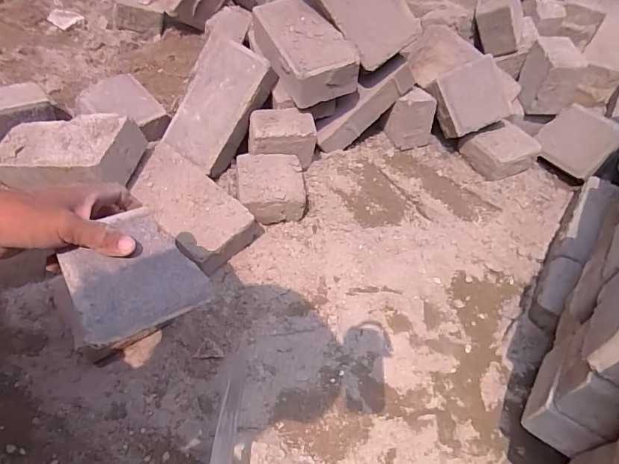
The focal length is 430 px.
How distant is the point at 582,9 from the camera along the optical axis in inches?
44.75

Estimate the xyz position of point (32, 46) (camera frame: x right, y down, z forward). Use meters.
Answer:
(-0.537, -0.361, 0.794)

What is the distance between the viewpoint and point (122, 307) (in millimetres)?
359

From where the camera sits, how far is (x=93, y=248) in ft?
1.15

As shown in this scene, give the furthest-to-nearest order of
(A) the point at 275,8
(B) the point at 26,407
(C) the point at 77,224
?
(A) the point at 275,8
(B) the point at 26,407
(C) the point at 77,224

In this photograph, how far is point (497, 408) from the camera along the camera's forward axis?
1.787ft

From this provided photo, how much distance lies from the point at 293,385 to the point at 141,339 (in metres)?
0.20

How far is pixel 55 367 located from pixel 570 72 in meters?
0.90

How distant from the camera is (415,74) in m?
0.77

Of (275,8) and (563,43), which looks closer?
(275,8)

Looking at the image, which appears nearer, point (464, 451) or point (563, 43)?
point (464, 451)

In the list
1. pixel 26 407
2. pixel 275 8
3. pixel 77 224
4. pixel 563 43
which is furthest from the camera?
pixel 563 43

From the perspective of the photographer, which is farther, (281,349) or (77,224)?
(281,349)

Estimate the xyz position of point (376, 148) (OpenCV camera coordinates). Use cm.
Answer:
(12.6, -15.9, 82.8)

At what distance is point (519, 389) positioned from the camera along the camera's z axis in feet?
1.84

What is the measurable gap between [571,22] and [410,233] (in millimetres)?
876

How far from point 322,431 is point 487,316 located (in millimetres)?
291

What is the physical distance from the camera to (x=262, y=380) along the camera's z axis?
1.744 ft

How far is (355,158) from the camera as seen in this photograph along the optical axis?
0.81 metres

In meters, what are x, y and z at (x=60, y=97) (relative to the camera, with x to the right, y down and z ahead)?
(-0.446, -0.241, 0.737)

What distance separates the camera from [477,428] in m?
0.53

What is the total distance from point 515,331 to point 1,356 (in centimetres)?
66.2

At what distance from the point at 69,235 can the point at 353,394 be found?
38.0 centimetres
